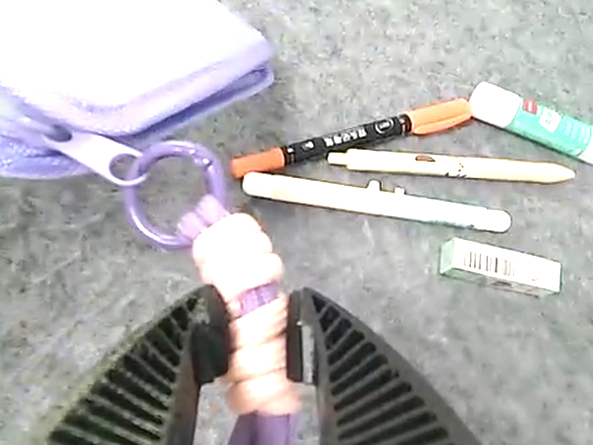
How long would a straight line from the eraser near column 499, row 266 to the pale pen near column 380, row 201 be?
2.6 in
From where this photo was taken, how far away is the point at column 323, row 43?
13.4 in
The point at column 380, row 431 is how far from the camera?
3.5 in
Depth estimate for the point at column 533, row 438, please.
11.4 in
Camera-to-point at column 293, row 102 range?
12.7 in
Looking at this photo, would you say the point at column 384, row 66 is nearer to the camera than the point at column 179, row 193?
no
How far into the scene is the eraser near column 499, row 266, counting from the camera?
11.9 in
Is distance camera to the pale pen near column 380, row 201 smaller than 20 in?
yes
